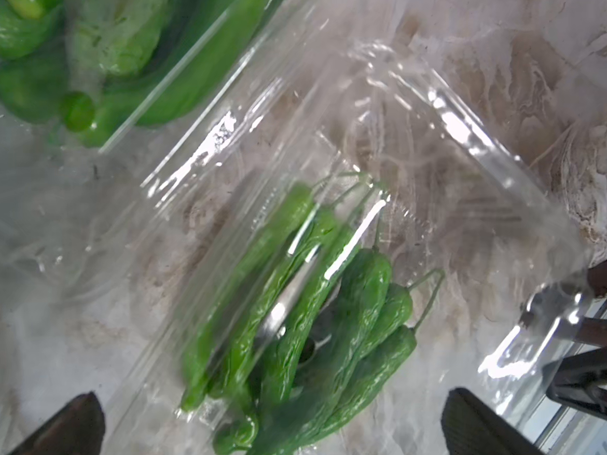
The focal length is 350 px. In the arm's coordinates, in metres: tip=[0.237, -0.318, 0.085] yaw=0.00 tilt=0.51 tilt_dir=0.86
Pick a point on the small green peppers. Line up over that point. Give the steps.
Small green peppers: at (300, 318)
Spot straight below the gripper: (226, 318)
Offset right in the picture ≈ 0.030 m
Offset up in the picture ≈ 0.000 m
Picture right, in the arm's axes = (cos(yaw), sin(yaw)) = (cos(0.00), sin(0.00)) = (1.000, 0.000)
Picture up, in the arm's axes = (-sin(yaw), cos(yaw)) = (0.000, 1.000)
Move = offset right × picture right + offset up × picture up = 0.030 × (1.000, 0.000) + 0.000 × (0.000, 1.000) = (0.030, 0.000) m
Target = tip + move = (0.237, -0.318) + (0.030, 0.000) = (0.267, -0.318) m
Distance to move = √(0.030² + 0.000²) = 0.030 m
Lined up before moving (within 0.02 m)? 0.030 ≥ 0.02, so no
